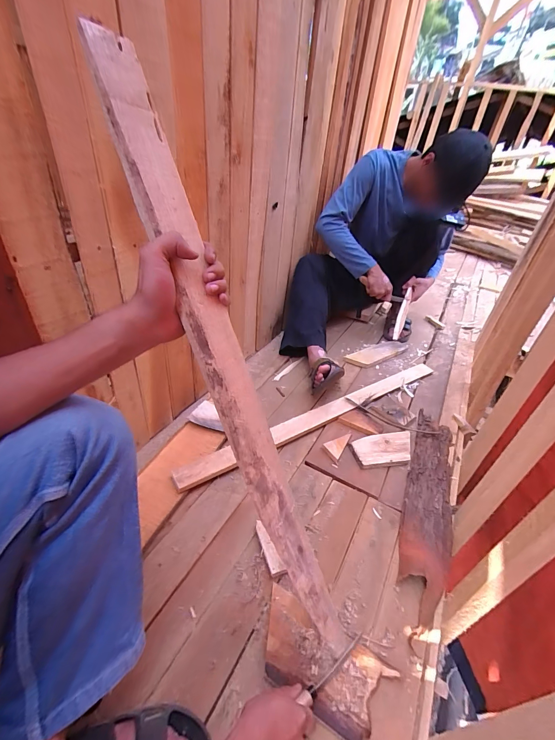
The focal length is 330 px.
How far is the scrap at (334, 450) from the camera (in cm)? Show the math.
Edges: (349, 433), (334, 463)
Real size ≈ 8.8 cm
Size in pixels = √((349 - 334)² + (463 - 433)²) = 34 px
Depth = focal length · real size / size in pixels = 330 · 8.8 / 34 = 85.4 cm
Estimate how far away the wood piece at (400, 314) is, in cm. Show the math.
Edges: (407, 288), (397, 340)
Real size ≈ 20.1 cm
Size in pixels = √((407 - 397)² + (340 - 288)²) = 53 px
Depth = focal length · real size / size in pixels = 330 · 20.1 / 53 = 125.2 cm
